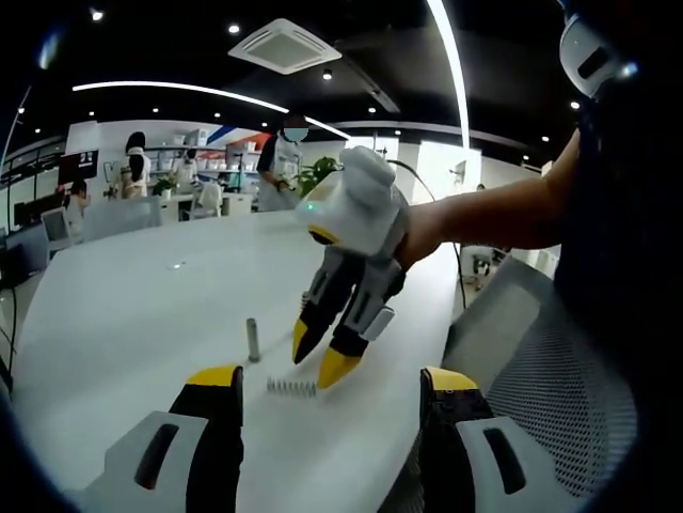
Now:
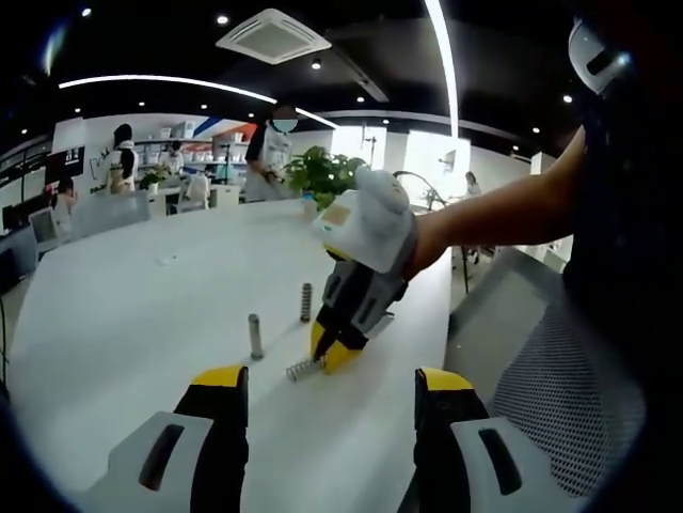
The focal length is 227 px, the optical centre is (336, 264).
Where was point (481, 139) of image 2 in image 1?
[492, 149]
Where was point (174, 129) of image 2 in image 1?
[188, 137]
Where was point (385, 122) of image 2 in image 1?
[397, 133]
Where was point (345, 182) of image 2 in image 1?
hidden
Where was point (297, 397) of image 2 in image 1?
[291, 400]
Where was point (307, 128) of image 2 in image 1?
[320, 138]
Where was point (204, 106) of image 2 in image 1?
[217, 114]
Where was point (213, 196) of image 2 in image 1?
[226, 204]
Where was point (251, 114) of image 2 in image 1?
[264, 124]
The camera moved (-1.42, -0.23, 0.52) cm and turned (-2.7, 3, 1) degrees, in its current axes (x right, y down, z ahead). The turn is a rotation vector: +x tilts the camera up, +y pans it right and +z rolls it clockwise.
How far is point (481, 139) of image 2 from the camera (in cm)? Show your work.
Same point in image 1: (492, 149)
Lens distortion: too large to triangulate
Depth ≈ 385.9 cm
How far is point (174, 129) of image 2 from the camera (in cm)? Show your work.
Same point in image 1: (188, 137)
Lens distortion: too large to triangulate
Depth ≈ 369.9 cm
